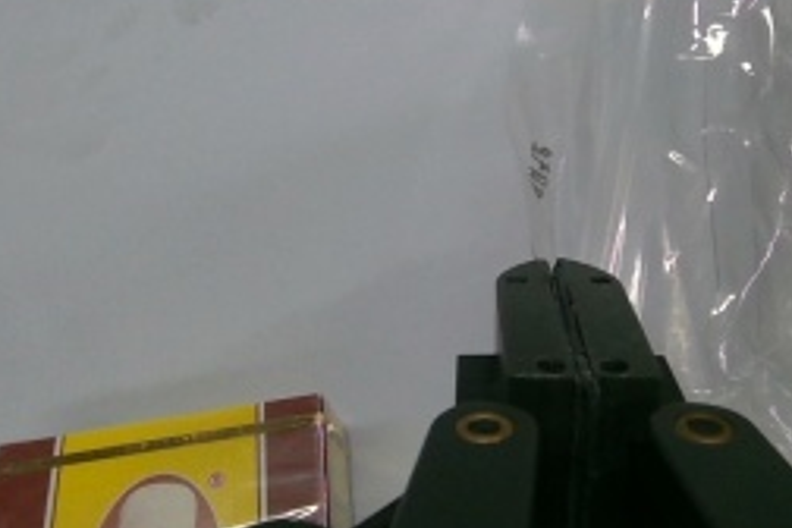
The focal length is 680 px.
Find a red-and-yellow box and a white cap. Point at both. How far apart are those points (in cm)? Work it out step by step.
Red-and-yellow box: at (117, 501), depth ≈ 11.2 cm
White cap: at (158, 507), depth ≈ 11.2 cm
Difference across the image ≈ 0.7 cm
Depth difference = 11.2 − 11.2 = 0.0 cm
Distance = √(difference across the image² + depth difference²) = √(0.7² + 0.0²) = 0.7 cm
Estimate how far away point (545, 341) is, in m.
0.090
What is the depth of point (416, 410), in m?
0.141
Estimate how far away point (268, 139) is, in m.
0.175
